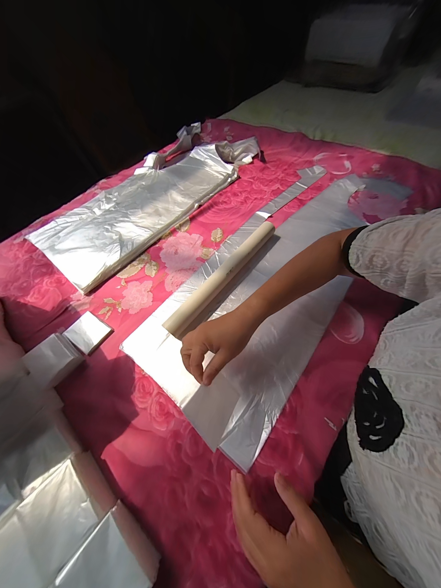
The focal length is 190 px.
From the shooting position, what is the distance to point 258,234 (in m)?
0.453

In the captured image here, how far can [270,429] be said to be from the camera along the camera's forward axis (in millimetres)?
292

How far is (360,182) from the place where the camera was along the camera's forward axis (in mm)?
551

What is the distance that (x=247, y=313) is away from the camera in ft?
0.839

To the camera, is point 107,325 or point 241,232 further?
point 241,232

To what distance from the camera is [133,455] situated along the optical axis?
0.291 metres

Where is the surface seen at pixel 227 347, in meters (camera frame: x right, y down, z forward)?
(0.009, 0.071, 0.247)

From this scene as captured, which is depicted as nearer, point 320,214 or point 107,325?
point 107,325

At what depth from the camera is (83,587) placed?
0.203 metres

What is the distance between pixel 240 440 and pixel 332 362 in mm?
204

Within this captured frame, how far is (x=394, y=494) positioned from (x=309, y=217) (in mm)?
526

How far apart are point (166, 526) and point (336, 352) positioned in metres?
0.362

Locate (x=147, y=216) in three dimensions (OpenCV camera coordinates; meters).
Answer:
(-0.215, -0.229, 0.546)

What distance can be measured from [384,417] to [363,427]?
36 millimetres

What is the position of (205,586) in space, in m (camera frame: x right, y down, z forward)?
(-0.018, 0.351, 0.223)

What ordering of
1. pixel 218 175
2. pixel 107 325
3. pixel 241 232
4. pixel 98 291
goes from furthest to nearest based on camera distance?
pixel 218 175 → pixel 241 232 → pixel 98 291 → pixel 107 325

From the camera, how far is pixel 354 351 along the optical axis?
1.117 ft

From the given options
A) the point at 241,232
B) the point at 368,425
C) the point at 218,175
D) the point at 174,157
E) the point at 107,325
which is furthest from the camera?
the point at 174,157

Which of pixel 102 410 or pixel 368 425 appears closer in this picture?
pixel 368 425

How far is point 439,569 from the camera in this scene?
0.138 metres

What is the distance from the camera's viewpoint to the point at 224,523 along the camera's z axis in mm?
249

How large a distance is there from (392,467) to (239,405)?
19.0cm

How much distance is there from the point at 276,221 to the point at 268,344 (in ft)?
1.116
